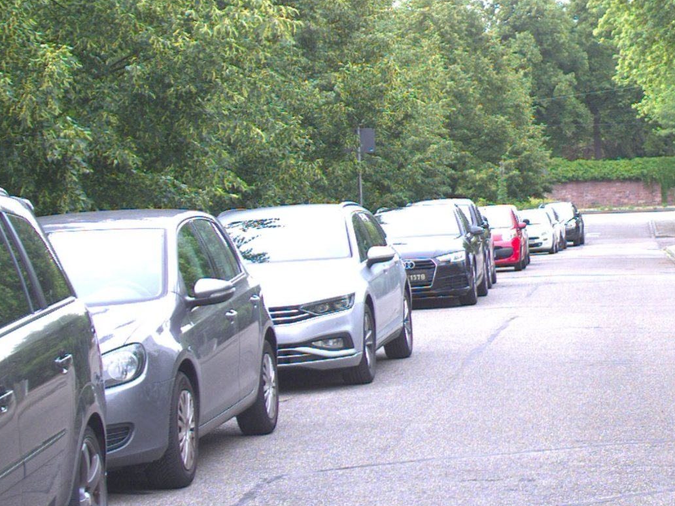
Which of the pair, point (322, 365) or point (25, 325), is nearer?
point (25, 325)

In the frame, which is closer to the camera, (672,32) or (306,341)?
(306,341)

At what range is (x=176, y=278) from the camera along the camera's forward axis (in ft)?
41.1

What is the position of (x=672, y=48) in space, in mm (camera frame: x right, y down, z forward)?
(9215, -5618, 61439)

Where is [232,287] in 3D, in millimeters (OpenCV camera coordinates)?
(-584, 195, 12533)

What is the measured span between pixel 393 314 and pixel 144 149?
11.8 ft

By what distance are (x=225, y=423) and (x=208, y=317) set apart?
0.61m

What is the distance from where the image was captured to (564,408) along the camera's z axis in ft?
49.8

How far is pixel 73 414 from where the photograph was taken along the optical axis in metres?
8.67

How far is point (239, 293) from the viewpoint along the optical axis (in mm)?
12475

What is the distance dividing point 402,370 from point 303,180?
48.3 ft

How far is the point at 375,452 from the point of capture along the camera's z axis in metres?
13.0

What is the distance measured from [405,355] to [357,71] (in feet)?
86.2

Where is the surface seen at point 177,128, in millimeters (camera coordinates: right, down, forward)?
(-1547, -1197, 21779)

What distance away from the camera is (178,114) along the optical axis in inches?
839

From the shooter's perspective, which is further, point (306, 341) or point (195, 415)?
point (306, 341)

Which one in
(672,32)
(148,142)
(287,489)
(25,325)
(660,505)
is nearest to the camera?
(25,325)

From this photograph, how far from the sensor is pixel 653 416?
578 inches

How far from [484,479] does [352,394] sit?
538 centimetres

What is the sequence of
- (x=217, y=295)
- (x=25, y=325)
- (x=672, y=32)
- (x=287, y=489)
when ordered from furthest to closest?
(x=672, y=32) → (x=217, y=295) → (x=287, y=489) → (x=25, y=325)

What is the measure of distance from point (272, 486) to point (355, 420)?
11.0 feet

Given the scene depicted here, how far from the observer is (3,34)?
741 inches

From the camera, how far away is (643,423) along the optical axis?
1416 cm
